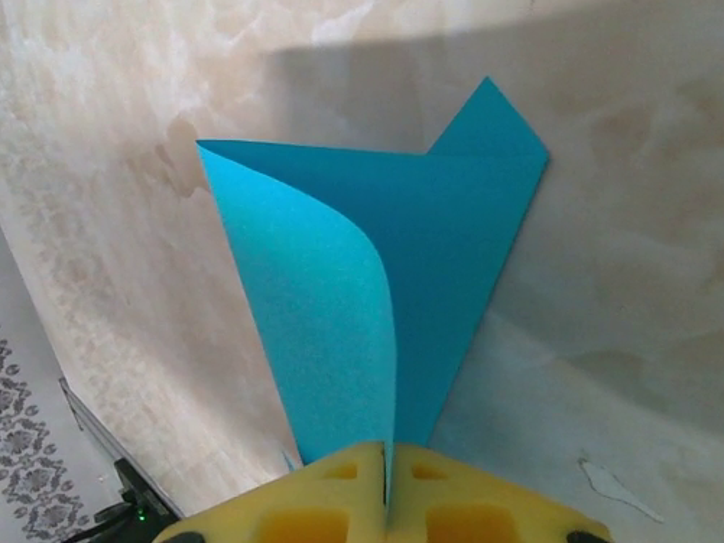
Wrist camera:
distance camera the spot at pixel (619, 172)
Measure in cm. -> 8.2
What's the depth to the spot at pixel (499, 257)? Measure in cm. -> 10.1
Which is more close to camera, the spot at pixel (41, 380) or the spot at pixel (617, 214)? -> spot at pixel (617, 214)
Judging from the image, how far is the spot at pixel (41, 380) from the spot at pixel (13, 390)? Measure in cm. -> 3.0
